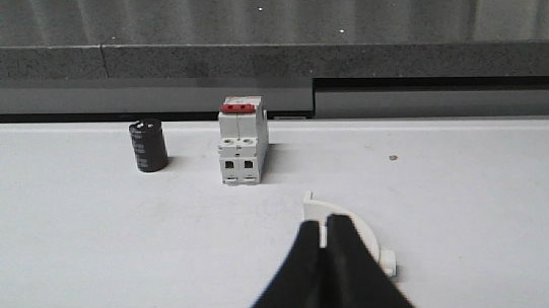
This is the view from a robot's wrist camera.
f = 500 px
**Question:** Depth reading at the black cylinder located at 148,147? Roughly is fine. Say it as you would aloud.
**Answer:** forty-nine centimetres

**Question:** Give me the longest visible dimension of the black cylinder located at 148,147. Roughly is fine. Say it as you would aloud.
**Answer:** five centimetres

